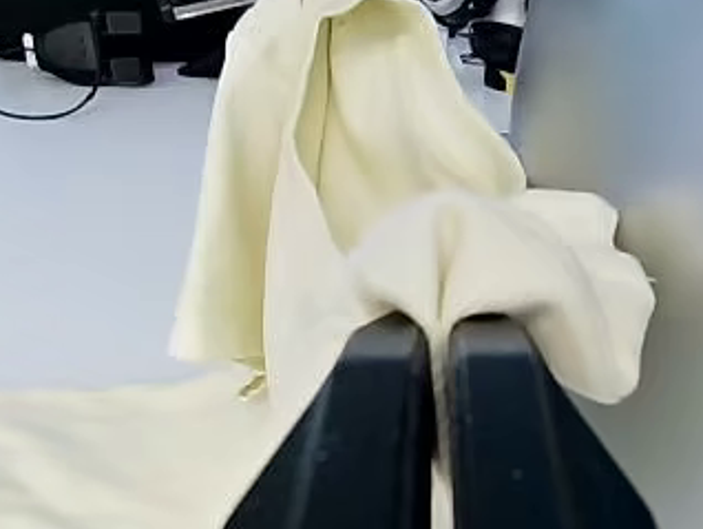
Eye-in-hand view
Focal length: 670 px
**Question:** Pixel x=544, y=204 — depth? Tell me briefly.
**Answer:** Maybe 138mm.

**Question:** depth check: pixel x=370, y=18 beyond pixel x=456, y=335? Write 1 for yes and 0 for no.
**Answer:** 1

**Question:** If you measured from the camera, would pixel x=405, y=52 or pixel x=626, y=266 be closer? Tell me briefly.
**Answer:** Closer: pixel x=626, y=266

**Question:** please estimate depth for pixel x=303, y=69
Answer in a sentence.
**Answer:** The camera is 182mm from pixel x=303, y=69.

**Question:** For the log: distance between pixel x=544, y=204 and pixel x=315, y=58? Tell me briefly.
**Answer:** Close to 76mm.

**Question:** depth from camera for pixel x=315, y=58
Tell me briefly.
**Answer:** 181mm or so.

